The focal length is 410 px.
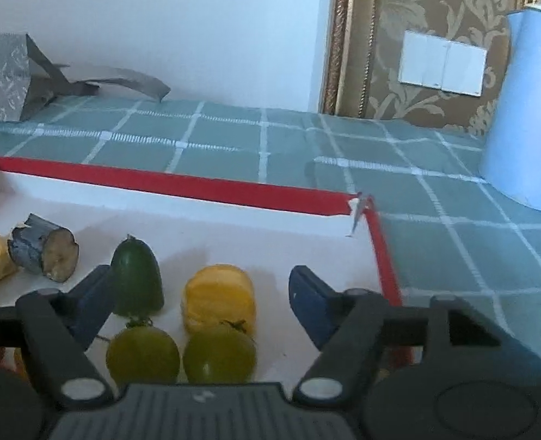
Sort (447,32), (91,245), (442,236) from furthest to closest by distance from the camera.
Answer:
(447,32)
(442,236)
(91,245)

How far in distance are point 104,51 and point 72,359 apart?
75.9 cm

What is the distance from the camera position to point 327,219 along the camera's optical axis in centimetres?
31.2

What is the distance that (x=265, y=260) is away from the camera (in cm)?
28.1

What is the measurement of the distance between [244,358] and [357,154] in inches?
13.89

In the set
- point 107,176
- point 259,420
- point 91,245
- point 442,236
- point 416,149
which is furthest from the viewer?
point 416,149

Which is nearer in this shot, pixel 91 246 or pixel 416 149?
pixel 91 246

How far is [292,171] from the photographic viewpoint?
0.418 meters

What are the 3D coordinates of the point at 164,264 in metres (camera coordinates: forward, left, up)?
(0.263, 0.070, -0.030)

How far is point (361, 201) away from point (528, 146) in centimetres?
27.2

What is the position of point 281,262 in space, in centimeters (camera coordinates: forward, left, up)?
(28.2, -0.8, -2.9)

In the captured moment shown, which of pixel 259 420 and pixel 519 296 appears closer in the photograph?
pixel 259 420

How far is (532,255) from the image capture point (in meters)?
0.332

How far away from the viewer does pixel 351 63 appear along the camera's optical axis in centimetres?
62.3

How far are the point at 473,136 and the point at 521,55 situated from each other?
0.227 m

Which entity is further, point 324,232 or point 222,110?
point 222,110

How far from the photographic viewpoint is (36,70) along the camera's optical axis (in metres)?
0.443

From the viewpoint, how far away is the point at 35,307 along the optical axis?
7.9 cm

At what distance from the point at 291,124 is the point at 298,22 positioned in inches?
10.32

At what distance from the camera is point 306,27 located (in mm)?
681

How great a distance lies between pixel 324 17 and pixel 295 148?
29.9cm

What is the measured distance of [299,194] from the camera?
0.309m

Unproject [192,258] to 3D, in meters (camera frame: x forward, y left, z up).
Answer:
(0.271, 0.052, -0.027)
